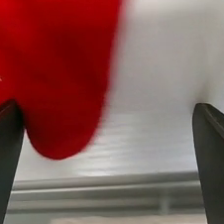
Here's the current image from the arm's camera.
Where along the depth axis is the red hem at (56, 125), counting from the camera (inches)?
Its depth is about 6.5 in.
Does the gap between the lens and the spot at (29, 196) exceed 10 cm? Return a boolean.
true
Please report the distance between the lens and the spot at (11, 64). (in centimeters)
Approximately 14.6 cm.
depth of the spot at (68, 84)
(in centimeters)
14.8 cm from the camera.
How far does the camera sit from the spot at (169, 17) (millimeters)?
Around 122 mm.
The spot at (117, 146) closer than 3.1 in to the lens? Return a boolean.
false
